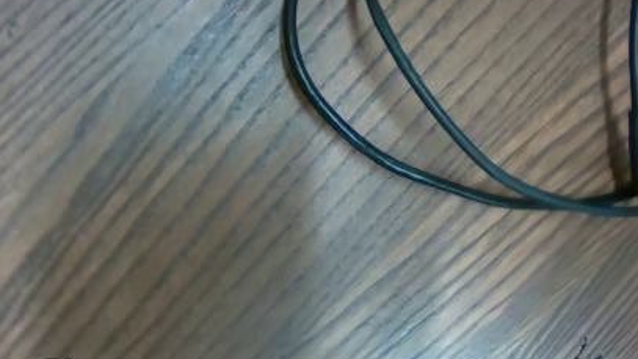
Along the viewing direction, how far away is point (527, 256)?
about 21.6 centimetres
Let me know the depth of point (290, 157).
about 19.8 centimetres
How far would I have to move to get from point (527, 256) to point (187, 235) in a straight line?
about 14.2 centimetres
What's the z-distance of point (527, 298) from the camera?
about 21.7 centimetres
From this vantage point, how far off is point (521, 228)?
about 21.5 centimetres
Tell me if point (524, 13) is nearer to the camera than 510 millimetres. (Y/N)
Y
